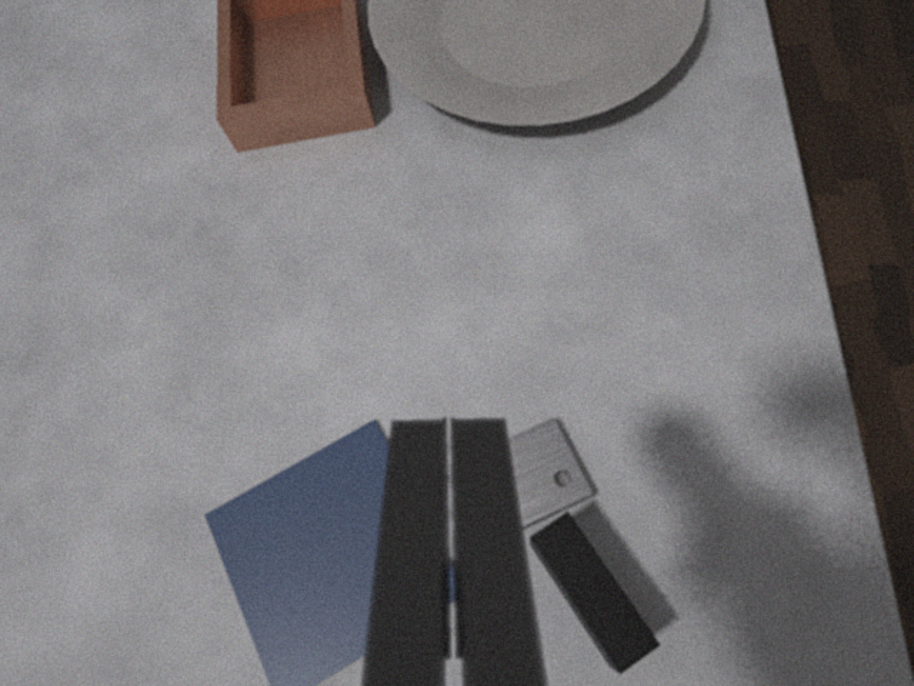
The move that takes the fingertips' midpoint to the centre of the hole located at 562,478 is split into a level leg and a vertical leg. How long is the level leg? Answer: 1.9 in
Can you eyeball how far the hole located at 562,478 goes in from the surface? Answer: 0.3 in
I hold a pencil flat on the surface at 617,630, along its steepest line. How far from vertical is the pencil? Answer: 90°
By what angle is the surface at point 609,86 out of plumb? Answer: 65°
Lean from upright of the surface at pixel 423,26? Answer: 70°
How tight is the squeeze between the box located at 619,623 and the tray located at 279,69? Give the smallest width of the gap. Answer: 10.8 in
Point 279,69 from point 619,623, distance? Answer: 15.7 in
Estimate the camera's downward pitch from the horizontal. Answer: 67°
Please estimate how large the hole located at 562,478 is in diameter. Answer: 0.3 in
